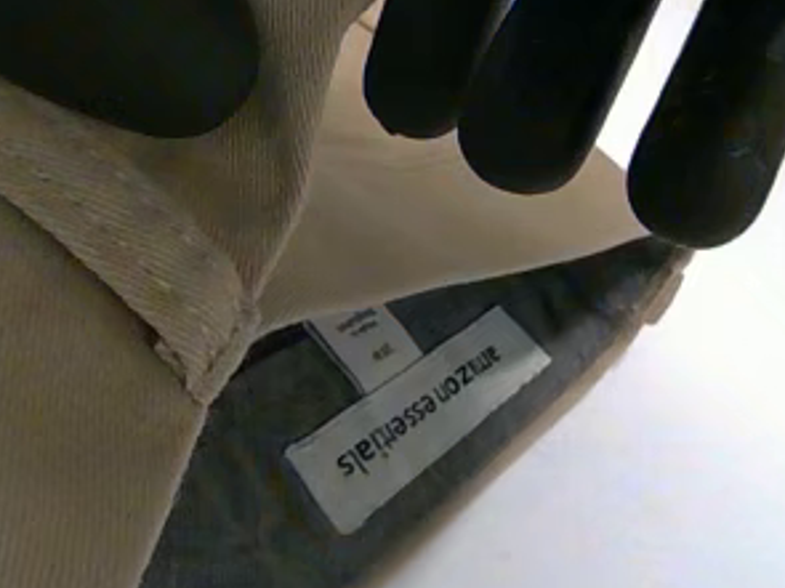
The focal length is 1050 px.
Along the camera's viewing axis, the white label located at [387, 437] is 189mm out.
A grasp on the white label located at [387, 437] requires a jaw opening of about 16mm.
